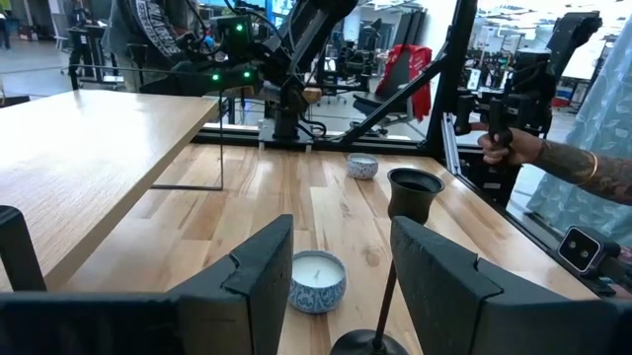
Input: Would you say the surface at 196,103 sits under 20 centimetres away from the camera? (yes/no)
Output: no
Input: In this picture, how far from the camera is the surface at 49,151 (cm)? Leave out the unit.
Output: 23.9
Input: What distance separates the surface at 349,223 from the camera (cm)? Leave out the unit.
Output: 47.1
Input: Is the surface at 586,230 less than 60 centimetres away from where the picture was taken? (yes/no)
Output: yes
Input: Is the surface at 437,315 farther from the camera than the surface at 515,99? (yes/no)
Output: no
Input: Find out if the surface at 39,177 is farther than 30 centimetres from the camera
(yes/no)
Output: no
